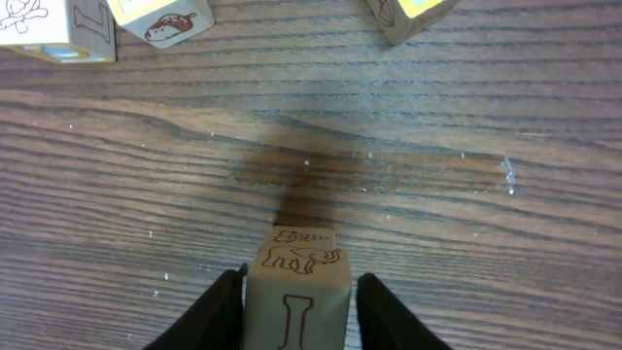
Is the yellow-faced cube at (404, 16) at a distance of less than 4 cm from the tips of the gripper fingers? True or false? false
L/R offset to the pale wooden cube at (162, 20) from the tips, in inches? left: 2.3 in
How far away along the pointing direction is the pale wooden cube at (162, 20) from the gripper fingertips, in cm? about 6.7 cm
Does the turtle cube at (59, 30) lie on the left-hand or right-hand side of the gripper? left
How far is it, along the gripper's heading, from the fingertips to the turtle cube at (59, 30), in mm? about 60 mm
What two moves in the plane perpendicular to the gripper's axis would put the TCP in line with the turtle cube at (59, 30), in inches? left: 3.8 in, up: 2.8 in
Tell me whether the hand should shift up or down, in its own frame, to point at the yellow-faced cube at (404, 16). up
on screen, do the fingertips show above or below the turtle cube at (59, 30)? below
